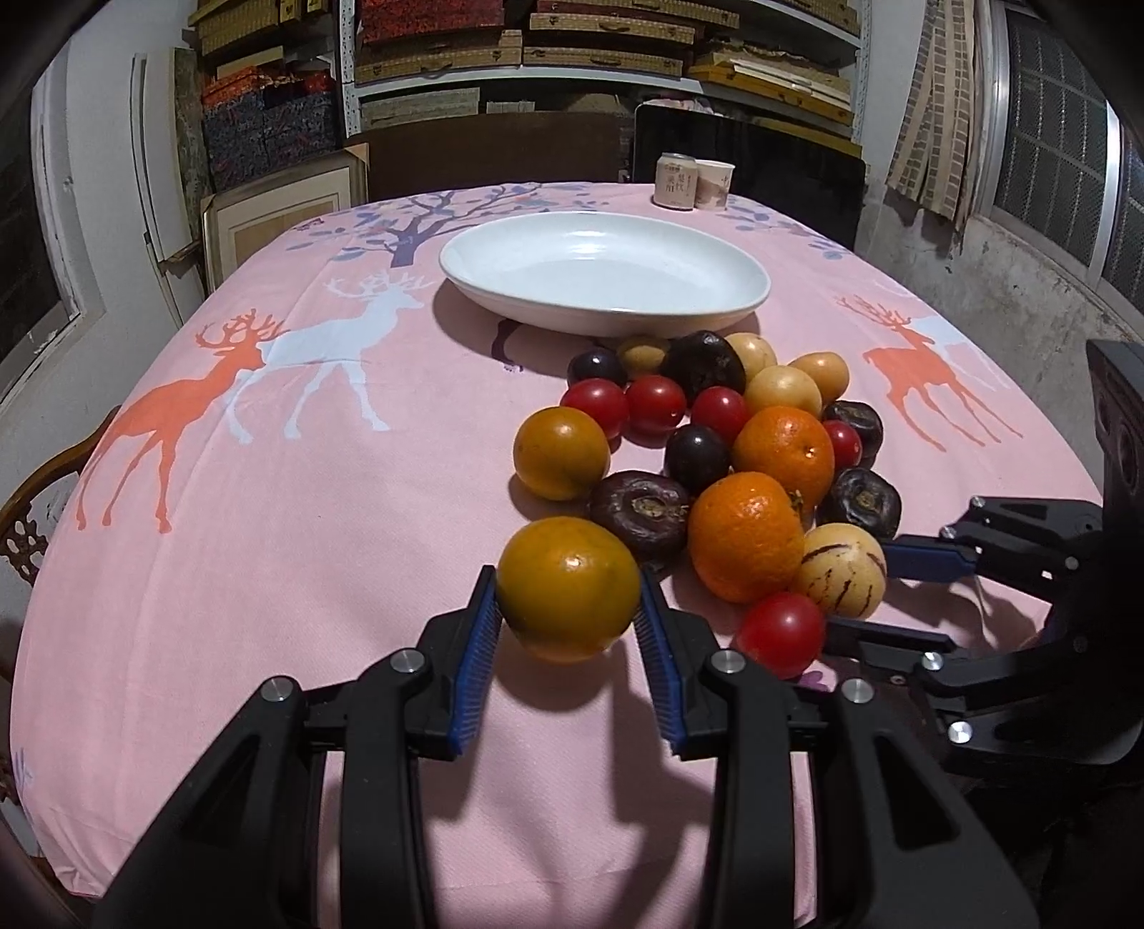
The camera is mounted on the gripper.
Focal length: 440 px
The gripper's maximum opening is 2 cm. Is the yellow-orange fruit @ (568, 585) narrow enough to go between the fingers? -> No
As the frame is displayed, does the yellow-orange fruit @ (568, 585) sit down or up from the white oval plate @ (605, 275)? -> Down
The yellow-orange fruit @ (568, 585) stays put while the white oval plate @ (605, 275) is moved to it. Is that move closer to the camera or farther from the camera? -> Closer
